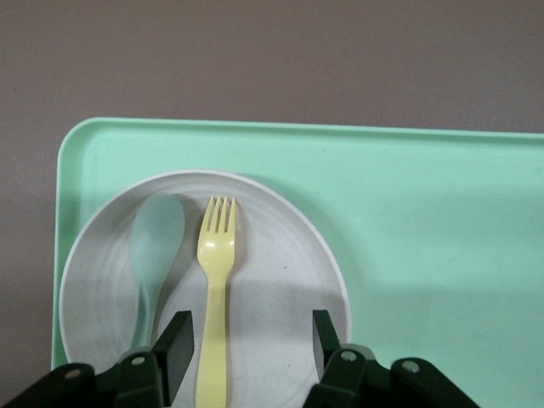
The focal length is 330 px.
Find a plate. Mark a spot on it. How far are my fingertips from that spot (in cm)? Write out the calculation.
Where the fingertips would meet: pixel (252, 325), depth ≈ 16.4 cm
Plate: pixel (286, 275), depth ≈ 23.0 cm
Ahead = object depth - fingertip depth = 23.0 - 16.4 = 6.6 cm
Right of the fingertips ≈ 1.9 cm
Down from the fingertips ≈ -1.0 cm
Total distance = sqrt(ahead^2 + right^2 + down^2) = sqrt(6.6^2 + 1.9^2 + (-1.0)^2) = 6.9 cm
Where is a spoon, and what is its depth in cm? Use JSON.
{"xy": [159, 221], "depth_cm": 21.5}
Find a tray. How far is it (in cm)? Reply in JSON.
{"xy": [427, 216], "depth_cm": 21.9}
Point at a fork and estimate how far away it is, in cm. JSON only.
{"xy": [218, 229], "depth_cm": 22.4}
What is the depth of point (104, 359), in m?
0.23
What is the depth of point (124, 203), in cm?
22.2
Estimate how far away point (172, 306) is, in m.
0.24
